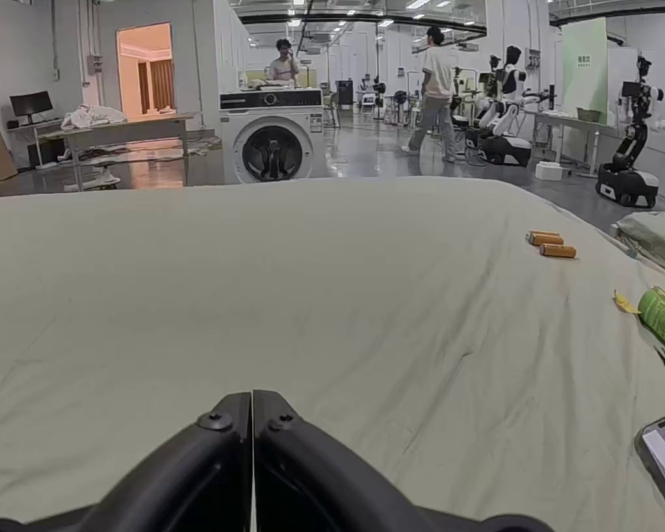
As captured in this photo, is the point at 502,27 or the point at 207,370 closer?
the point at 207,370

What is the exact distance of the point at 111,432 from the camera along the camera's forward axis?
0.863 feet

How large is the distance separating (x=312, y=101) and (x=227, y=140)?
1.769 ft

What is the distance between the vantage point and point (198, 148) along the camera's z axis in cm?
524.4

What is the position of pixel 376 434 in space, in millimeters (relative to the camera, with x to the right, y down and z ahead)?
(41, 141, 293)

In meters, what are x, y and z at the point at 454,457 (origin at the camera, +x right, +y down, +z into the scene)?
(0.104, 0.154, 0.270)

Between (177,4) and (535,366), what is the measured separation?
24.431 ft

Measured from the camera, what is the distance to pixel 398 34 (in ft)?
22.985

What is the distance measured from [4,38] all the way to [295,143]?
5795 mm

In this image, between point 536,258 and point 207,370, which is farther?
point 536,258

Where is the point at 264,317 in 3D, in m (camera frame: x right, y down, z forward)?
(-0.081, 0.063, 0.437)

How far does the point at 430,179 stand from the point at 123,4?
7.272 m

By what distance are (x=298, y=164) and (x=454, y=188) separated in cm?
129.5

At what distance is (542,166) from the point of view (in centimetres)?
380.5

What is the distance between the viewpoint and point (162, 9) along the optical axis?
516.2cm

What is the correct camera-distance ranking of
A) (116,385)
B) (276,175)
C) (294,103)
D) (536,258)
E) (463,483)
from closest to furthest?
(463,483)
(116,385)
(536,258)
(294,103)
(276,175)

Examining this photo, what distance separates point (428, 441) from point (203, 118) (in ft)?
23.154

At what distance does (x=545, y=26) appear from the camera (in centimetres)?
534.0

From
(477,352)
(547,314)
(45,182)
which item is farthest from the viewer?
(45,182)

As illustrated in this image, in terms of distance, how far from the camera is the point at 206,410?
0.303 meters

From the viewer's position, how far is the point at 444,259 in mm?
594

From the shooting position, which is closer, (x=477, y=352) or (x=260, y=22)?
(x=477, y=352)

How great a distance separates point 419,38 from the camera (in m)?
7.043
